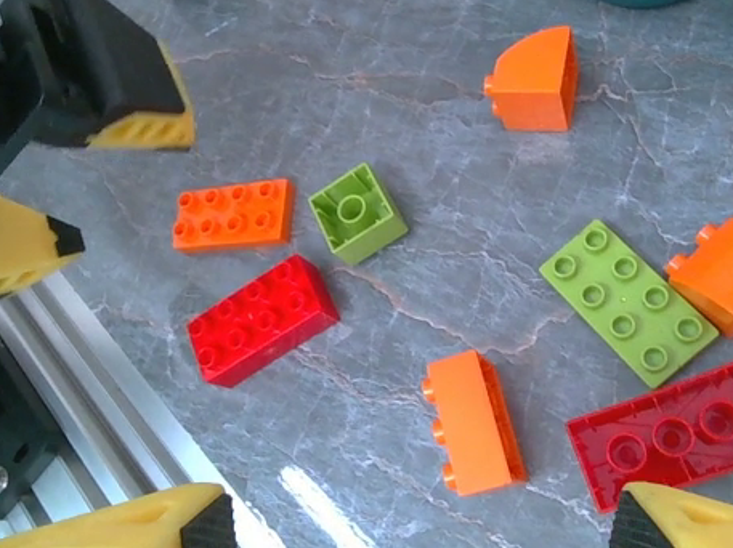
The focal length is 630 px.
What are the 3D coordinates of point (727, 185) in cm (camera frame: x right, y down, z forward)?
(14.2, -3.5, 23.5)

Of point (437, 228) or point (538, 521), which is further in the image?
point (437, 228)

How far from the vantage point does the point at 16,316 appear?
0.375 meters

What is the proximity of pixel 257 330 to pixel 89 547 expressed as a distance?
0.686 feet

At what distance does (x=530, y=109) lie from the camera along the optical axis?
26.0 cm

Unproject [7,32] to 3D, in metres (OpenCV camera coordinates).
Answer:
(-0.111, -0.075, 0.204)

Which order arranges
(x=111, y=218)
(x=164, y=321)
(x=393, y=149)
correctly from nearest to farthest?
(x=393, y=149) < (x=164, y=321) < (x=111, y=218)

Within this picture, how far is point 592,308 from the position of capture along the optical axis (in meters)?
0.229

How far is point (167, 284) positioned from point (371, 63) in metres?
0.156

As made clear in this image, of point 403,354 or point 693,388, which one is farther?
point 403,354

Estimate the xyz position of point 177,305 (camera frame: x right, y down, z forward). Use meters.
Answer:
(-0.096, 0.016, 0.328)

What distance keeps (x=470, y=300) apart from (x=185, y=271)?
154mm

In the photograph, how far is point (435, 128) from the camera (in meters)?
0.298

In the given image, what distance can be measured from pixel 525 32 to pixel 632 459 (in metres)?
0.201

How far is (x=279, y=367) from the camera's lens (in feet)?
0.958

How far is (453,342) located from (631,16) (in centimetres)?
16.8

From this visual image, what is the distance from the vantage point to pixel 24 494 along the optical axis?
32.9 cm

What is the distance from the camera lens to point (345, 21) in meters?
0.343

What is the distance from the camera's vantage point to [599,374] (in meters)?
0.233

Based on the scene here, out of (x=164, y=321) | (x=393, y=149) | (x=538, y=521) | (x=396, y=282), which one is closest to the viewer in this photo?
(x=538, y=521)

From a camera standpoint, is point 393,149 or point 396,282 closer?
point 396,282

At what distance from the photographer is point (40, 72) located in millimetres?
191

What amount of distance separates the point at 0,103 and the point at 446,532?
211 mm
